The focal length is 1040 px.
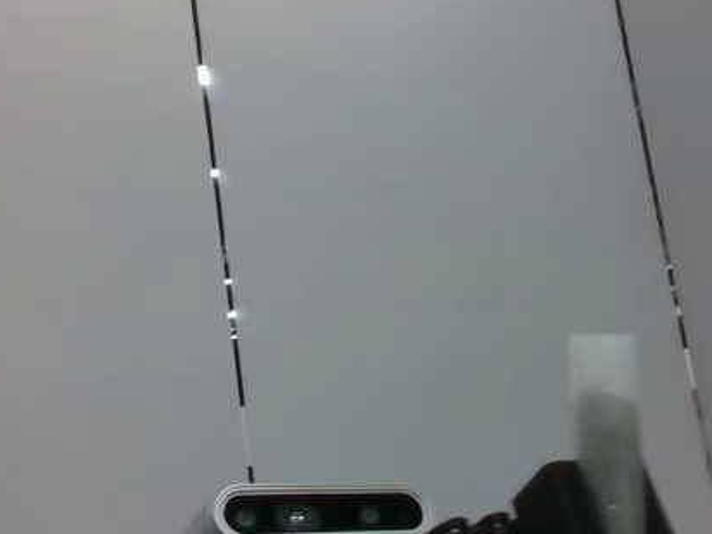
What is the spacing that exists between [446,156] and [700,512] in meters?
0.389

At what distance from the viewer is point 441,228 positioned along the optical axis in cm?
92.9

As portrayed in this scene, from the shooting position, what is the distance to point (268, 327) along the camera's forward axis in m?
0.888

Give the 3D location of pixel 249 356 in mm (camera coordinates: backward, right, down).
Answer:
(-880, -89, 75)

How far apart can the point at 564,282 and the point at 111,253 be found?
395mm

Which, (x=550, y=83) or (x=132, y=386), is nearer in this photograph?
(x=132, y=386)

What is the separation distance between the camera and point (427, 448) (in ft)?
2.913

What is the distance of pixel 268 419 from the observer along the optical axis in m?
0.872

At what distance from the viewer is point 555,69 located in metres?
0.976

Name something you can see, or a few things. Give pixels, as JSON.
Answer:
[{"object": "knife", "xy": [607, 508]}]

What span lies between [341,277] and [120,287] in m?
0.184

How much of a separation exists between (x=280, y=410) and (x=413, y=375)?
118 millimetres

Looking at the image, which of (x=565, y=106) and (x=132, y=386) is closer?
(x=132, y=386)

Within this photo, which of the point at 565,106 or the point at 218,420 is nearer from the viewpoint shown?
the point at 218,420

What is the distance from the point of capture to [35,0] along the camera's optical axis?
906mm

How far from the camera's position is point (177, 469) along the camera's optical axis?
85.0 centimetres

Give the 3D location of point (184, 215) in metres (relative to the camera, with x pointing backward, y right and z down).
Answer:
(-0.889, -0.144, -0.043)

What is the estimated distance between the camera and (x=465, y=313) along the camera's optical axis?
0.917 meters
